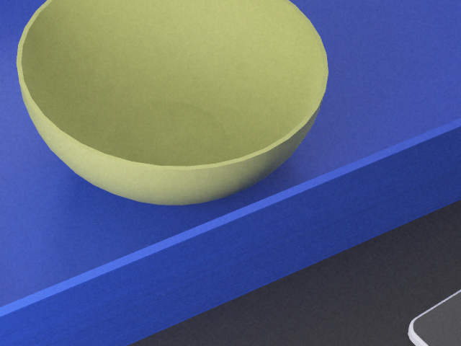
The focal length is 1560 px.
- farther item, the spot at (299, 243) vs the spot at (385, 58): spot at (385, 58)
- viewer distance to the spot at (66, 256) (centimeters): 97
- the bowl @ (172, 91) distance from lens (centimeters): 107
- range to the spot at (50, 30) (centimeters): 103
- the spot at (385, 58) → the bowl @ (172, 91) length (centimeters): 16
